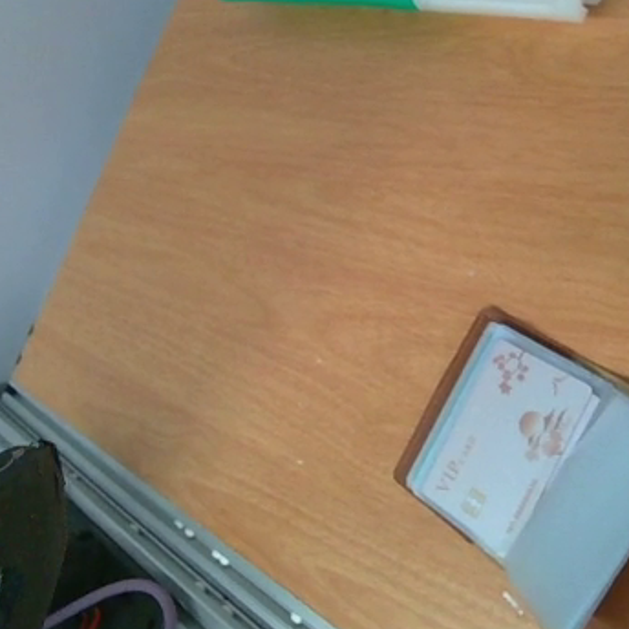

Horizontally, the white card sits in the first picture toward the right.
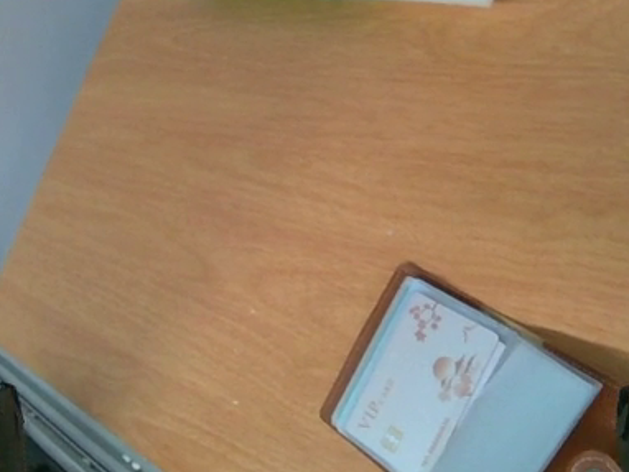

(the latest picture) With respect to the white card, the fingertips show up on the left side of the frame.
